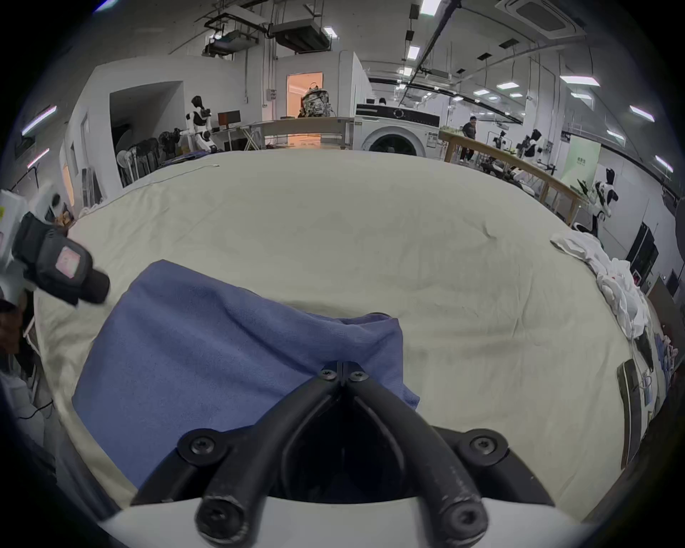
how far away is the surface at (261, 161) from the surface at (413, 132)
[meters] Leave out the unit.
1.092
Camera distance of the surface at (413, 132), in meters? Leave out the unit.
1.102
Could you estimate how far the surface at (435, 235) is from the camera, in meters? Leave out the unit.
0.247
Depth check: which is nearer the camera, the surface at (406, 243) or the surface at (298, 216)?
surface at (406, 243)
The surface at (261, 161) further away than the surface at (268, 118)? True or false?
false
